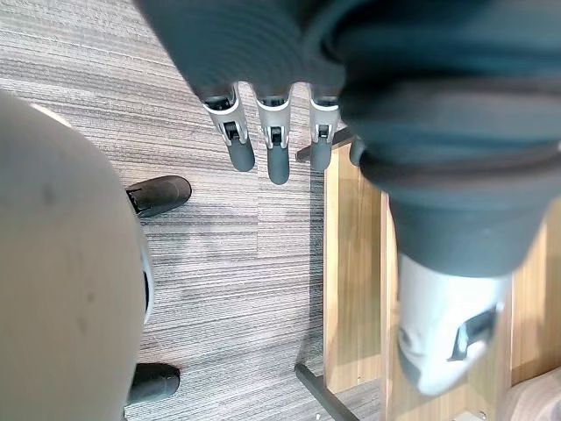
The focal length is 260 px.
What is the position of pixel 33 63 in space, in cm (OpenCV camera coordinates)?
(-39.8, -24.1, 40.8)

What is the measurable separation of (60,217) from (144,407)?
0.546m

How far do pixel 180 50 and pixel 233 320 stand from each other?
0.569m

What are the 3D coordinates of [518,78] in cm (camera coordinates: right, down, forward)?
(3.6, -2.2, 4.2)

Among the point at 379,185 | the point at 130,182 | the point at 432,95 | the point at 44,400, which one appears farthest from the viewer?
the point at 130,182

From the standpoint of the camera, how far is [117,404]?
4.81 inches

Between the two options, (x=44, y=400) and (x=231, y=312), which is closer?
(x=44, y=400)

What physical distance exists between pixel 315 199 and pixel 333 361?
364 millimetres

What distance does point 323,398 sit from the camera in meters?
0.537

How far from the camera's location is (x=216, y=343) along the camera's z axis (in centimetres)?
55.0

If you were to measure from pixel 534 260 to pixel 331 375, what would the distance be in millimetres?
445

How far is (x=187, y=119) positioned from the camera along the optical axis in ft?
1.685

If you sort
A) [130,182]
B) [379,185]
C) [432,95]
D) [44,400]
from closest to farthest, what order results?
[432,95], [379,185], [44,400], [130,182]

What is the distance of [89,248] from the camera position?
0.116m

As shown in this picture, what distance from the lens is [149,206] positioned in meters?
0.441

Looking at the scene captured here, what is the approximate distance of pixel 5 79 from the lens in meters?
0.393

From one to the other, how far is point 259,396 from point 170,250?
15.07 inches

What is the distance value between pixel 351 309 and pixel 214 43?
1.959ft

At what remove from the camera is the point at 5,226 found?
89 millimetres

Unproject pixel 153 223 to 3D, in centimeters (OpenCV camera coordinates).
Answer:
(-25.0, 0.9, 49.0)

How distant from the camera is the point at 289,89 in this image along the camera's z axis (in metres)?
0.103

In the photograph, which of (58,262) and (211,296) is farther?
(211,296)

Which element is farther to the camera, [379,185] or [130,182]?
[130,182]
